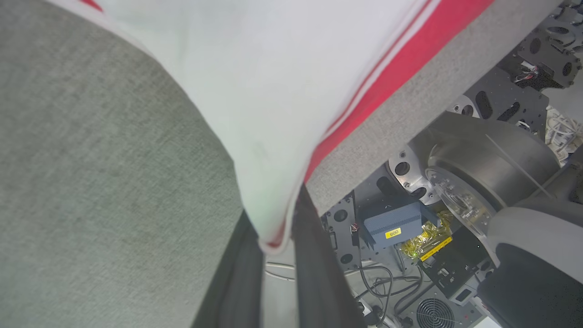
1. Next: pixel (495, 223) or pixel (130, 254), which is closer to the camera? Reply in plain English.
Of pixel (495, 223) and pixel (130, 254), the lower depth value goes to pixel (130, 254).
2. Pixel (122, 303) vs pixel (166, 142), which is nearer the lens? Reply in plain English.
When pixel (122, 303) and pixel (166, 142) are compared by distance to the camera, the closer is pixel (166, 142).
3. What is the distance between the camera and pixel (79, 279)? Reply in plain English.
Pixel (79, 279) sits 4.7 inches from the camera.
4. Say how far pixel (495, 223) is from pixel (130, 254). Reply in plain English.
The real-world distance between pixel (495, 223) and pixel (130, 254) is approximately 11.4 inches.
5. Guess how far pixel (130, 258) is from the lens. Reply in plain English.
As far as I can tell, pixel (130, 258) is 4.8 inches from the camera.
6. Work out how far pixel (122, 303) is from pixel (166, 142). Reply in plain English.
A straight line from pixel (122, 303) to pixel (166, 142) would be 4.6 inches long.
